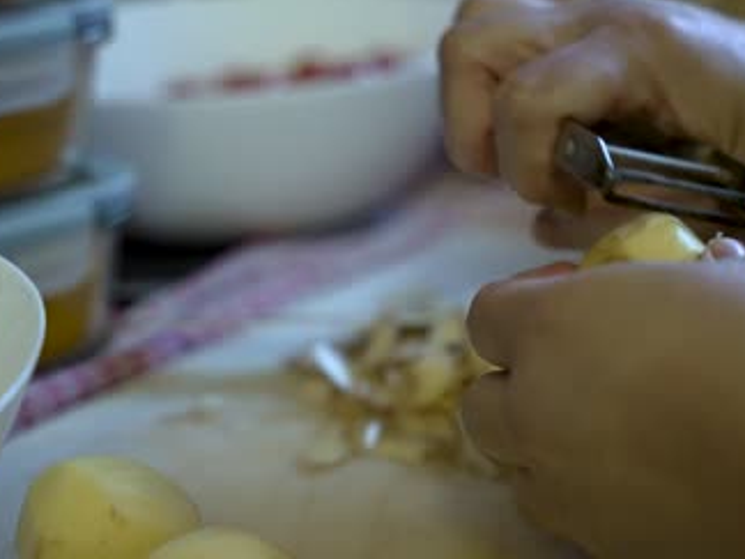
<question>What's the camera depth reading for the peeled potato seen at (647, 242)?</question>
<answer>688 millimeters</answer>
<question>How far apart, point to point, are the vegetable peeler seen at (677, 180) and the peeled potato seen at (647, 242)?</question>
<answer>55 millimeters</answer>
